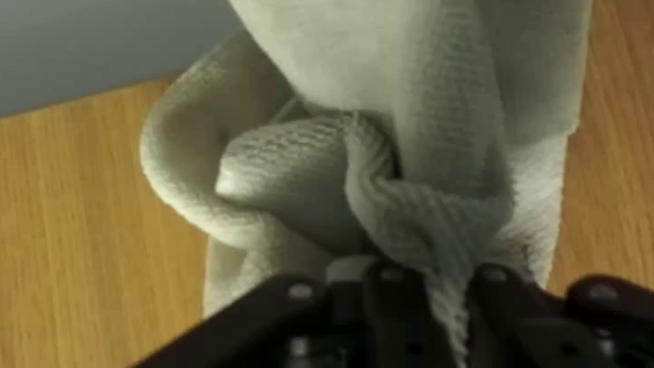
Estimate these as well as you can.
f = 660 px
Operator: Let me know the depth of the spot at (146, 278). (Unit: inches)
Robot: 8.5 in
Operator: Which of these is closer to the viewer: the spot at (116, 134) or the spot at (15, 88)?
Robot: The spot at (116, 134)
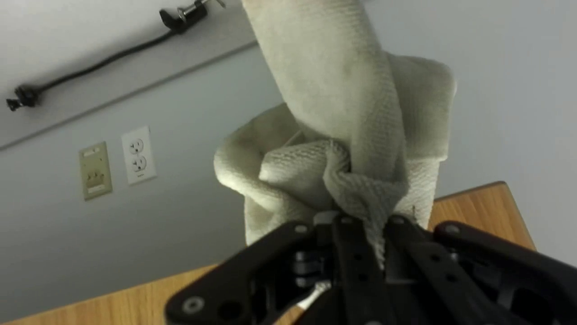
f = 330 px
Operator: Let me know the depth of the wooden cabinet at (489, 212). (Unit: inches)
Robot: 7.7 in
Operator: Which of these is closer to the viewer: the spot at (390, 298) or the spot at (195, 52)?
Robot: The spot at (390, 298)
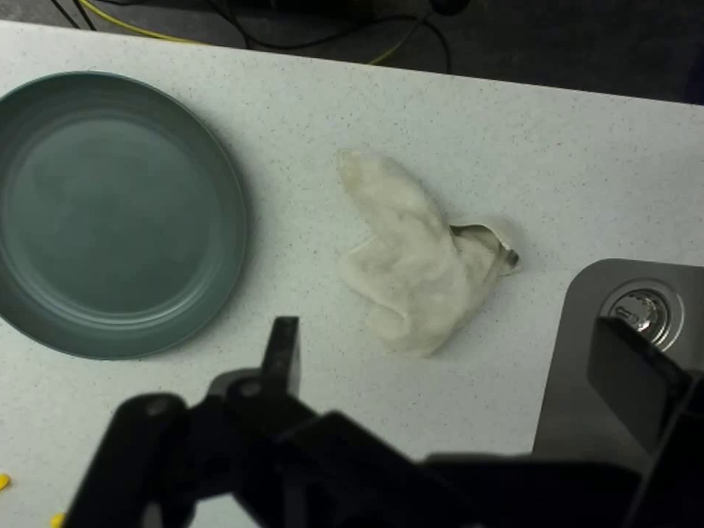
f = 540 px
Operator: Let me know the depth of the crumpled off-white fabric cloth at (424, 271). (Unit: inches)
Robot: 19.6 in
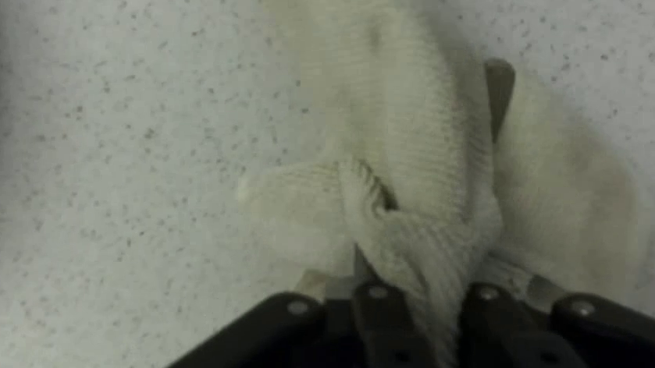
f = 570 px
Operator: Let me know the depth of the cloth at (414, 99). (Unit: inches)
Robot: 6.1 in
